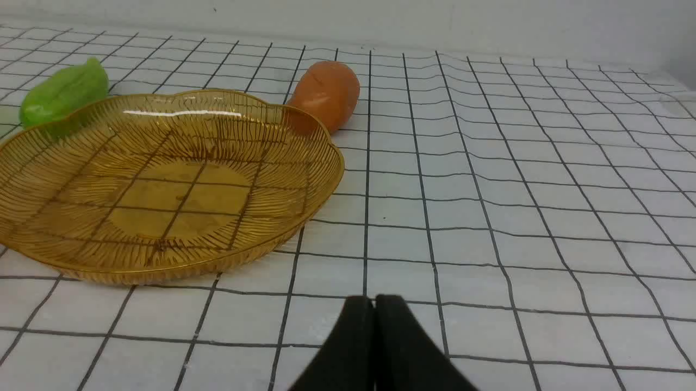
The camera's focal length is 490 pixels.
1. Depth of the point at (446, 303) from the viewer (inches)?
About 12.5 inches from the camera.
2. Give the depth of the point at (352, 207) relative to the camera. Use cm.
About 39.8 centimetres from the camera.
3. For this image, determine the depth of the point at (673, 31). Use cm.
Approximately 70.1 centimetres.
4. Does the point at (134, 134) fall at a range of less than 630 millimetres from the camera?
yes
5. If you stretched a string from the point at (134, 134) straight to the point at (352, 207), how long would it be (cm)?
21.5 centimetres
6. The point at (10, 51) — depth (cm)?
It's about 63.6 centimetres away.
